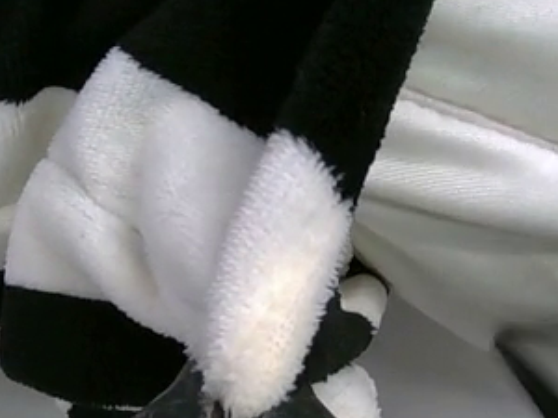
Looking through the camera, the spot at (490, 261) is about 0.190 metres away.
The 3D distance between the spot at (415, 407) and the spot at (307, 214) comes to 0.265 metres.
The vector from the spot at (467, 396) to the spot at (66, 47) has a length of 0.293 metres.
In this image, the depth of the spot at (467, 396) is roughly 0.376 metres.
